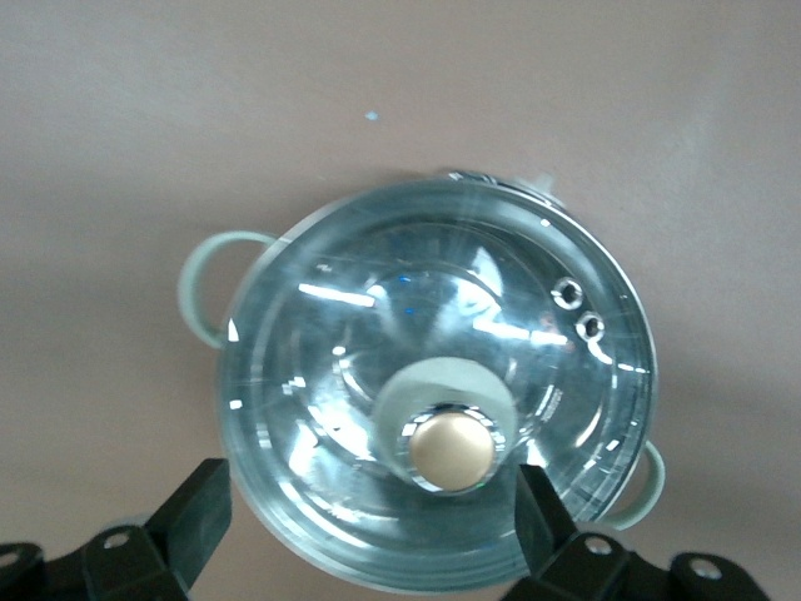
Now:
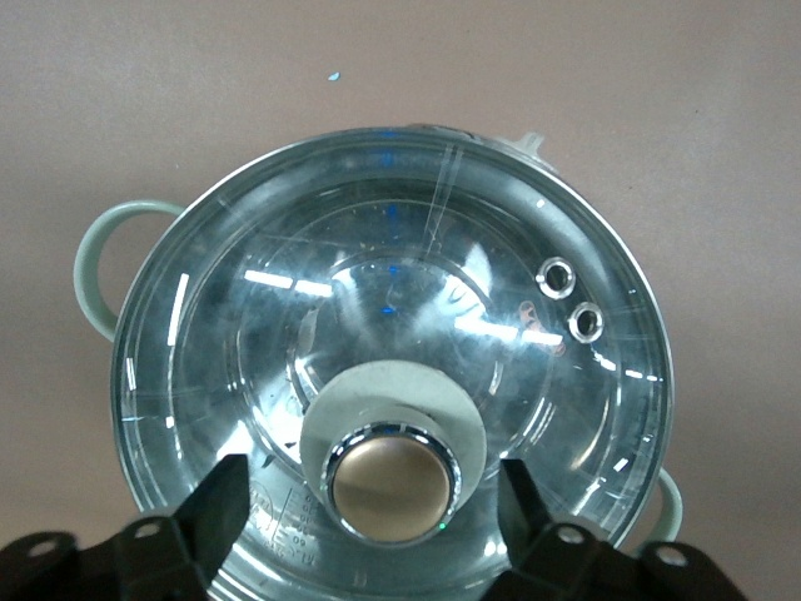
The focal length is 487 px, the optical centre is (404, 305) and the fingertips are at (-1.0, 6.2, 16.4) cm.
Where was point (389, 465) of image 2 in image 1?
[451, 433]
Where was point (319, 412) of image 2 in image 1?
[391, 397]
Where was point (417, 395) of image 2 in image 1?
[464, 382]
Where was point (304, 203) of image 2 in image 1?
[357, 232]
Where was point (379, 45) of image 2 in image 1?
[410, 90]
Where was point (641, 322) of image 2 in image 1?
[631, 323]
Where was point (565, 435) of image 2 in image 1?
[571, 414]
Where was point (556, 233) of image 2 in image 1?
[564, 255]
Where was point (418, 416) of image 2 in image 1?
[468, 398]
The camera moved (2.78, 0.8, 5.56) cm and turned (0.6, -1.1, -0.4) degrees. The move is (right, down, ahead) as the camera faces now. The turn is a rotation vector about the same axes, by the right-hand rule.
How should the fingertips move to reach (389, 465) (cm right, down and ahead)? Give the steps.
Match in image 1: (451, 433)
Lens distortion: small
Corrected for the turn = (451, 433) rotated by (-0.6, 1.1, 0.4) degrees = (460, 439)
Parallax in x = 460 - 389 = 71 px
Pixels from centre = 460 - 404 = 56 px
Depth = (focal length · move right - pixels from centre · move ahead) / parallax = (487 · 2.78 - 56 · 5.56) / 71 = (1353.86 - 311.36) / 71 = 1042.5 / 71 = 14.7 cm
Right of the camera = (x - centre x) · depth / focal length = (389 - 404) · 14.7 / 487 = -0.5 cm
Down from the camera = (y - centre y) · depth / focal length = (465 - 305) · 14.7 / 487 = 4.8 cm
From the fingertips = (right, down, depth) - fingertips = (-0.5, 4.8, 14.7) - (-1.0, 6.2, 16.4) = (0.5, -1.4, -1.7) cm
Between the fingers? maybe
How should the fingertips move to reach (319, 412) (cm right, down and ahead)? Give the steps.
Match in image 1: (391, 397)
Lens distortion: small
Corrected for the turn = (391, 397) rotated by (-0.6, 1.1, 0.4) degrees = (400, 402)
Parallax in x = 400 - 319 = 81 px
Pixels from centre = 400 - 404 = -4 px
Depth = (focal length · move right - pixels from centre · move ahead) / parallax = (487 · 2.78 - (-4) · 5.56) / 81 = (1353.86 - (-22.24)) / 81 = 1376.1 / 81 = 17.0 cm
Right of the camera = (x - centre x) · depth / focal length = (319 - 404) · 17.0 / 487 = -3.0 cm
Down from the camera = (y - centre y) · depth / focal length = (412 - 305) · 17.0 / 487 = 3.7 cm
From the fingertips = (right, down, depth) - fingertips = (-3.0, 3.7, 17.0) - (-1.0, 6.2, 16.4) = (-2.0, -2.5, 0.6) cm
Between the fingers? no
